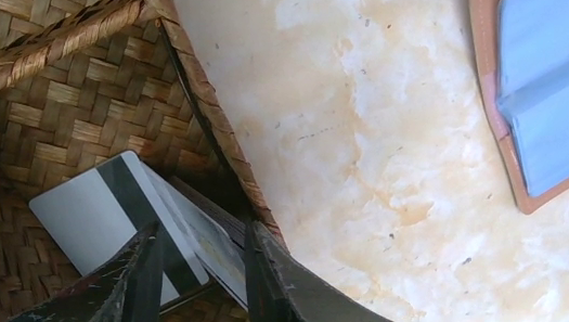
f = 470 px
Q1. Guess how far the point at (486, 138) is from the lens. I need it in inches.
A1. About 10.5 in.

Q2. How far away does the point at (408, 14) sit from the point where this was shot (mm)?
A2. About 224 mm.

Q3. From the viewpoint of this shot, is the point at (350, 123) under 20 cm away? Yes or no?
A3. No.

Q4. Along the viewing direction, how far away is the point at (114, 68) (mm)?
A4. About 190 mm.

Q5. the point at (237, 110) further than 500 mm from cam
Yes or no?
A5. No.

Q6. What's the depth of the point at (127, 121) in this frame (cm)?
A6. About 20.0 cm.

